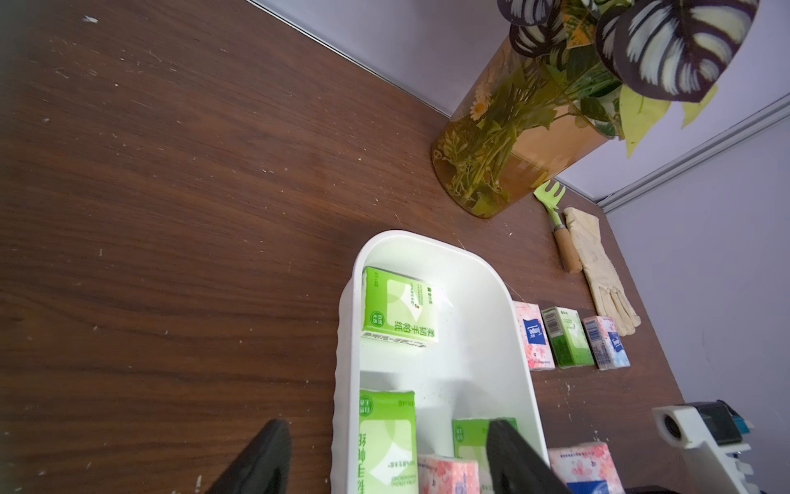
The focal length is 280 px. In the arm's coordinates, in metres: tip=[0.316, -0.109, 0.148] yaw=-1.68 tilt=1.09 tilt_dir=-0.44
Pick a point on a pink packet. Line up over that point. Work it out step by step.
Pink packet: at (582, 466)
Going straight down, the gripper lands at: (295, 433)
Offset right in the image ≈ 0.248 m
Offset up in the image ≈ -0.023 m
Image right, in the arm's axes = (cos(yaw), sin(yaw)) = (cos(-1.68), sin(-1.68)) = (-0.109, -0.994)
Image up, in the arm's axes = (-sin(yaw), cos(yaw)) = (0.994, -0.109)
Move = offset right · image right + offset up · image up = 0.248 · (-0.109, -0.994) + (-0.023) · (0.994, -0.109) = (-0.050, -0.244) m
Goal = tip + move = (0.316, -0.109) + (-0.050, -0.244) = (0.266, -0.353) m
Distance to move = √((-0.050)² + (-0.244)²) = 0.249 m
Lined up already (within 0.02 m)? 0.249 ≥ 0.02, so no
